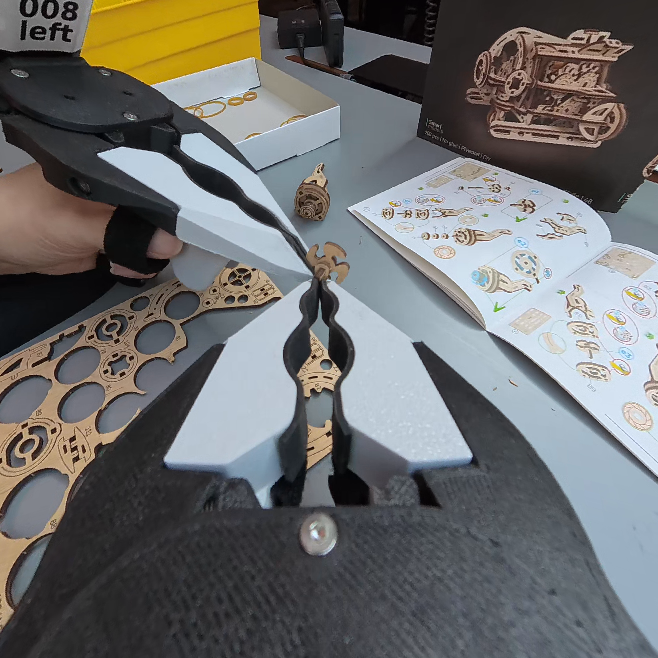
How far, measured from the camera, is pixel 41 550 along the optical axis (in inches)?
6.01

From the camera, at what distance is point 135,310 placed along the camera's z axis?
225 mm

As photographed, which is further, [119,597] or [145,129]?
[145,129]

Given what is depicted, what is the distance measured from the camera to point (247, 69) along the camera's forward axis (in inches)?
15.53

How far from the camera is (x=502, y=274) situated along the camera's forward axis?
0.218 metres

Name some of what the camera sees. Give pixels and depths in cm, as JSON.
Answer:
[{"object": "propeller", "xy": [328, 259], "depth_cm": 14.9}]

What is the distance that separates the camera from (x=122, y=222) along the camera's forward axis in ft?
0.475

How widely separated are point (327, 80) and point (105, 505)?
20.83 inches

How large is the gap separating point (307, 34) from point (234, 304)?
530mm

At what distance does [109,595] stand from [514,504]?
6.5cm

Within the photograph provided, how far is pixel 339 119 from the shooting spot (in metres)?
0.322

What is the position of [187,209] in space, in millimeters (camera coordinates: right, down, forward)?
(-59, -51, 129)

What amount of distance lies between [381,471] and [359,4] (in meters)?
2.947

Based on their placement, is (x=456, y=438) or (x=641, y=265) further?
(x=641, y=265)

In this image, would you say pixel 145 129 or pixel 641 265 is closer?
pixel 145 129

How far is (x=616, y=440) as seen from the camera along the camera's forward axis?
17.6 cm

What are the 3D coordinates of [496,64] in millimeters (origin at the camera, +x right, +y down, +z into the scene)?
(135, -216, 248)

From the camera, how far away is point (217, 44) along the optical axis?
379 millimetres
